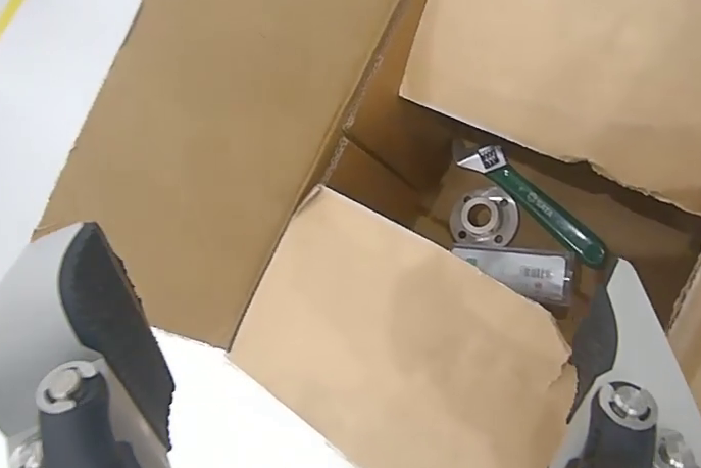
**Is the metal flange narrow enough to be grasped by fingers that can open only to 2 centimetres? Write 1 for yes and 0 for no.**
0

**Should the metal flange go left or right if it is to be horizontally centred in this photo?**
Left.

